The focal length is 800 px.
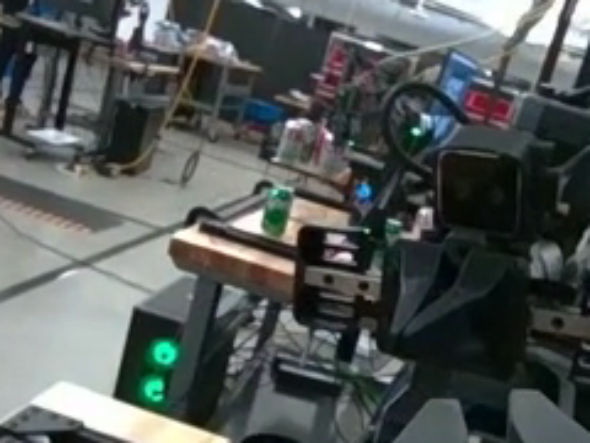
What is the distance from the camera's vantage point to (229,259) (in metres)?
1.841

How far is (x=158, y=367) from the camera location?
2.352 m

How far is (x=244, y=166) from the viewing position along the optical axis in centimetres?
578.9

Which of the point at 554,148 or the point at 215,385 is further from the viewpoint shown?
the point at 215,385

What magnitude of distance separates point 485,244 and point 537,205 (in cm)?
3.3

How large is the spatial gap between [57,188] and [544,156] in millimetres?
5389

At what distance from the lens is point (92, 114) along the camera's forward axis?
6157 mm

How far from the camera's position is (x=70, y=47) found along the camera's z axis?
18.609 feet

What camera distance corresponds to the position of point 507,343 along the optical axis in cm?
36.3

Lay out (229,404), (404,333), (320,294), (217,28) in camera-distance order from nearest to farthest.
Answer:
(404,333)
(320,294)
(229,404)
(217,28)

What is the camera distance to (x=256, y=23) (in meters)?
5.597

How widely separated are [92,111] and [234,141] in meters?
1.124

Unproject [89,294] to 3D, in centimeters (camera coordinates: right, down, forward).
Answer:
(-94.0, 34.6, 382.9)

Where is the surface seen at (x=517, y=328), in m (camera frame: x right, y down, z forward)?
(0.105, 0.050, 0.362)

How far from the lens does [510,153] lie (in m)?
0.383

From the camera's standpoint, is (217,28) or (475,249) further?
(217,28)

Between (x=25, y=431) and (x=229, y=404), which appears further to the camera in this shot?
(x=229, y=404)

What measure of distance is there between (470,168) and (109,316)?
3409 millimetres

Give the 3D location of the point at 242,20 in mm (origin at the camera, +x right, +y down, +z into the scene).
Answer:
(-333, -1343, 5628)

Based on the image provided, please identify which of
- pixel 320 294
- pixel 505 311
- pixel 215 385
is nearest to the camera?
pixel 505 311

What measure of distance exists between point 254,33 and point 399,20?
0.994 meters

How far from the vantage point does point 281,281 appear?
1823 millimetres

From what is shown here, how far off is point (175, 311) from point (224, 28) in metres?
3.648
